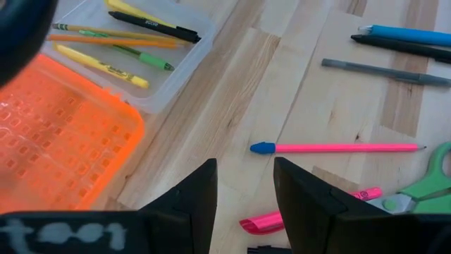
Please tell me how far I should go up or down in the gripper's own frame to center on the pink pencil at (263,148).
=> 4.2 cm down
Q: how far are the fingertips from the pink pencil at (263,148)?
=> 12.5 cm
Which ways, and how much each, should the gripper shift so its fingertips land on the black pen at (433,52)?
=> 24.1 cm right / 4.9 cm up / 19.7 cm forward
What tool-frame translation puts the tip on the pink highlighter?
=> 2.4 cm right / 9.4 cm down / 6.5 cm forward
